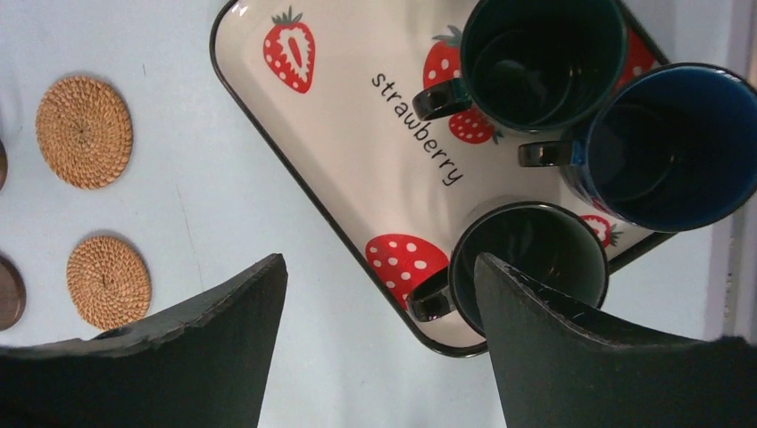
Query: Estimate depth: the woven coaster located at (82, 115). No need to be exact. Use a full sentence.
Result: The camera's distance to the woven coaster located at (82, 115) comes out to 37 centimetres.
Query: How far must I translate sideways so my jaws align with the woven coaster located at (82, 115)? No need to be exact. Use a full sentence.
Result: Centering the tool tip on the woven coaster located at (82, 115) calls for a sideways translation of 29 centimetres to the left.
